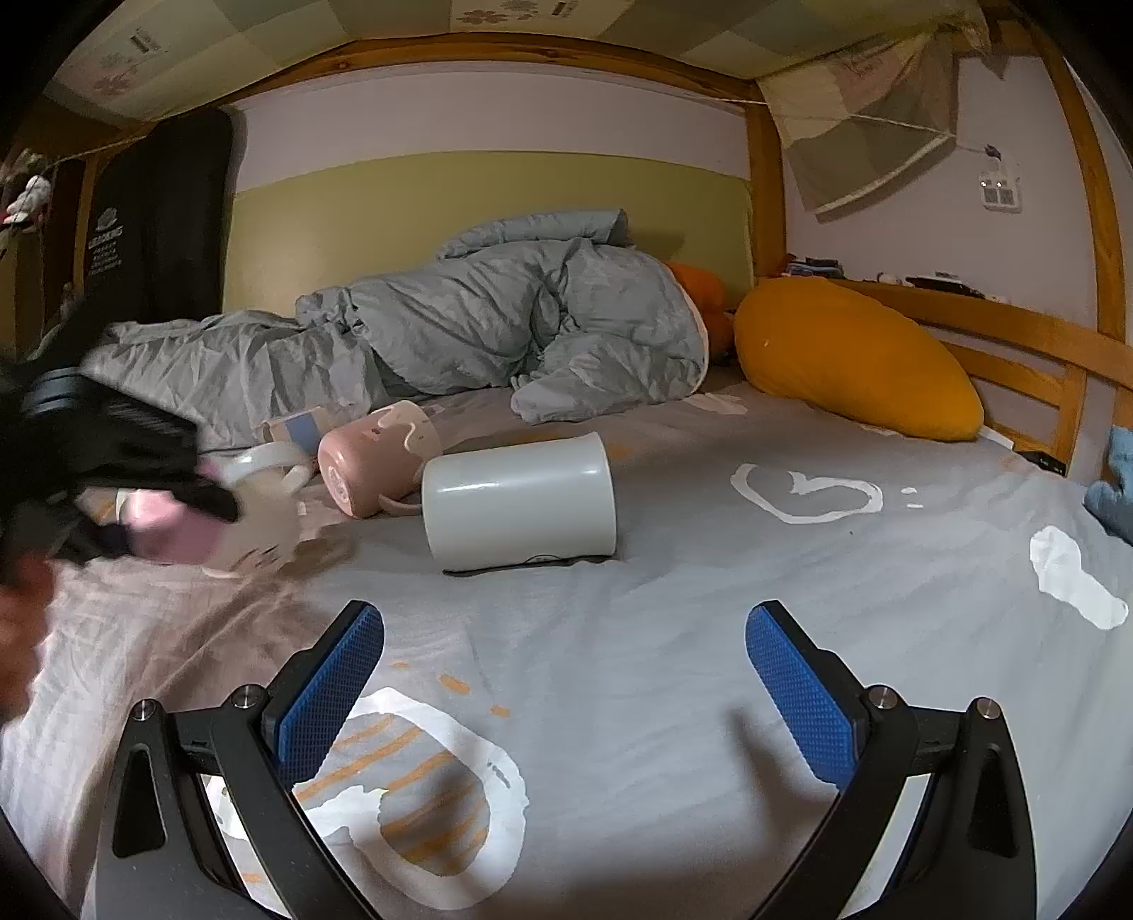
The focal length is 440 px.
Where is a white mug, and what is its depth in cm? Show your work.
Position in the image: (525, 502)
Endpoints: (423, 513), (612, 492)
Span in the image = sqrt((612 - 423)^2 + (513 - 492)^2) = 190 px
Physical span ≈ 11.0 cm
Depth = focal length * physical span / span in the image = 440 * 11.0 / 190 = 25.5 cm
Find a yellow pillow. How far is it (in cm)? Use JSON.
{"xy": [812, 340], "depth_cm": 59.7}
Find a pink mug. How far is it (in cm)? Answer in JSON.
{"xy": [372, 461], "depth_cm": 32.7}
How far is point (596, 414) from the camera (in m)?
0.577
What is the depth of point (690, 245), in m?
1.048
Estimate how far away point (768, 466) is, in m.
0.395
